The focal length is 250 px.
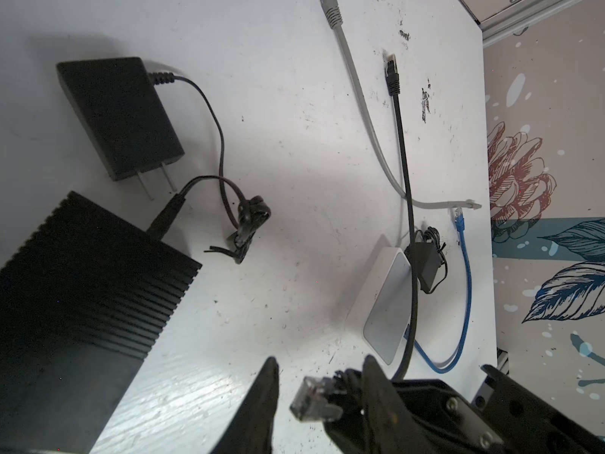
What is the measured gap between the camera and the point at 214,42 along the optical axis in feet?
0.596

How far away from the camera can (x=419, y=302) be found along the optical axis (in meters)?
0.346

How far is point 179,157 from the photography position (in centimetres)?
14.7

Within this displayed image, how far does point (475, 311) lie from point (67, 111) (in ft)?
1.960

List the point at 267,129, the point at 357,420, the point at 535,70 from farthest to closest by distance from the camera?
the point at 535,70
the point at 267,129
the point at 357,420

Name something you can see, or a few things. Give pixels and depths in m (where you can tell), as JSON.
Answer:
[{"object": "black power adapter", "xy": [119, 117], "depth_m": 0.129}, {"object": "black ribbed switch", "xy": [56, 294], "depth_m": 0.115}, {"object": "grey cable", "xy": [366, 117]}, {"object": "blue cable", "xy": [469, 284]}, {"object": "white box", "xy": [386, 307], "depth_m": 0.261}, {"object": "black cable", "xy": [410, 220]}]

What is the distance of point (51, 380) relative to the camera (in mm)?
114

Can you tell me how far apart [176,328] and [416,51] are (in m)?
0.429

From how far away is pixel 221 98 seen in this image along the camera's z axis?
184 mm

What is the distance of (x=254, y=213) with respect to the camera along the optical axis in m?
0.137

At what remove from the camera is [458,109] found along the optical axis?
445 mm

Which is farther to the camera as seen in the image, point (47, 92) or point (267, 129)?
point (267, 129)

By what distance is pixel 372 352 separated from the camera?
0.915 ft

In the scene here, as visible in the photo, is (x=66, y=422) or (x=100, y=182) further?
(x=100, y=182)

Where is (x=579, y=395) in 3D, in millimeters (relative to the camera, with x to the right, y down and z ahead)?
(577, 329, 498)

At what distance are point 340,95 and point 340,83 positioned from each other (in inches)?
0.46

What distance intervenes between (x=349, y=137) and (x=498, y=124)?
0.542 m

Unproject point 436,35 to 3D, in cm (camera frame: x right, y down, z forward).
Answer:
(21.9, -29.1, 39.4)
